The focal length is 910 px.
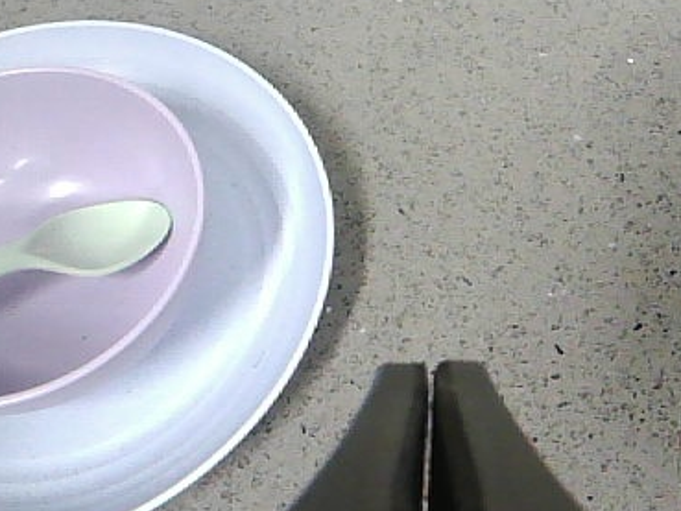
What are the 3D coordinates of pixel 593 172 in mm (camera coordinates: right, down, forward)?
(107, -35, 377)

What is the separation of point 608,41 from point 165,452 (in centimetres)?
26.5

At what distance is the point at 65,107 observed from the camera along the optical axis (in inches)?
14.56

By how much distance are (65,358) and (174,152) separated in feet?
0.281

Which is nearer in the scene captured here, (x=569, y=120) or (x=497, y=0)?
(x=569, y=120)

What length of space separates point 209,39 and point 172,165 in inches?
4.34

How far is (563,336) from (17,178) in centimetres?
22.7

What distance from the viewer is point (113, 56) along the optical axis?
0.407m

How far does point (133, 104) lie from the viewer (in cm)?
35.0

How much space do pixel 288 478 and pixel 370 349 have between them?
5.5 centimetres

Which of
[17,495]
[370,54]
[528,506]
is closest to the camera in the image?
[528,506]

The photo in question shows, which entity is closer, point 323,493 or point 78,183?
point 323,493

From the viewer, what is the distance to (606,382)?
33.0cm

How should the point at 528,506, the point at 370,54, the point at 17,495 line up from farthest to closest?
the point at 370,54
the point at 17,495
the point at 528,506

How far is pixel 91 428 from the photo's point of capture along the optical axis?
338 mm

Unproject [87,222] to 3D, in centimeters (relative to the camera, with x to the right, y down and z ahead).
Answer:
(-9.7, -1.3, 36.8)

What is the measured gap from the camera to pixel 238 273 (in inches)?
14.26

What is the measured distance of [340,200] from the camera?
38.3 cm

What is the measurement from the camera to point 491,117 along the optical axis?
39.8 cm

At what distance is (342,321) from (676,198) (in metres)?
0.147

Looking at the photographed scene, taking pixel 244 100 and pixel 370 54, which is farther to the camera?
pixel 370 54

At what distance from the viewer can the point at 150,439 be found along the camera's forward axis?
0.332 metres

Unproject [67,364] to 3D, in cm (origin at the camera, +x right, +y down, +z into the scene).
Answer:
(-9.9, 3.9, 35.0)
